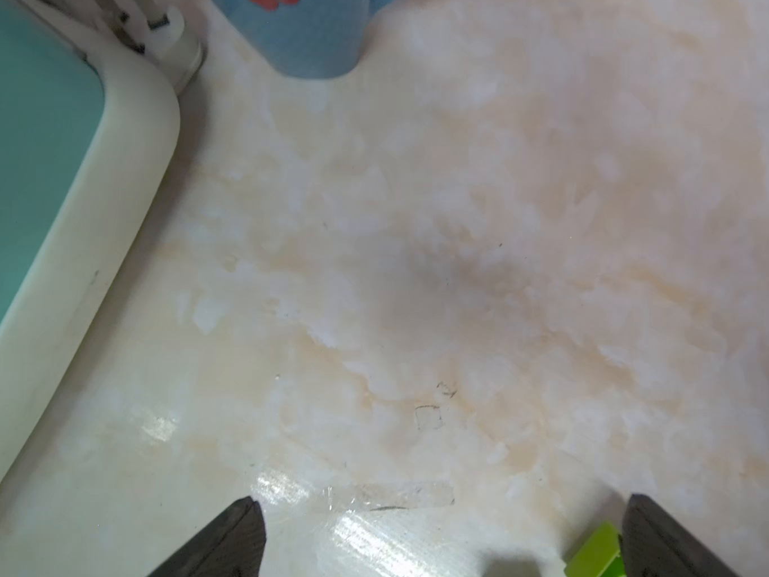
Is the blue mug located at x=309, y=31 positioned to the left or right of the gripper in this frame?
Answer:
Left.
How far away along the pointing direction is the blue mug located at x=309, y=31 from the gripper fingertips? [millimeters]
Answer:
119 mm.
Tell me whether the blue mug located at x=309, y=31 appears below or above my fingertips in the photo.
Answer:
Above.
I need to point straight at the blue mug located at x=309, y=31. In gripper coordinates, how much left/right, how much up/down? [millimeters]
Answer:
51 mm left, then 112 mm up.
